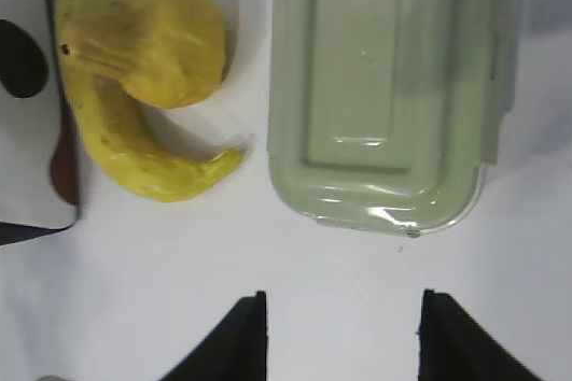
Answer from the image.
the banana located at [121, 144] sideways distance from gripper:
13.2 centimeters left
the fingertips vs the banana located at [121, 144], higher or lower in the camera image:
lower
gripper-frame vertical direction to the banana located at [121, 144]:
down
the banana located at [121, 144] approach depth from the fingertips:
22.4 centimeters
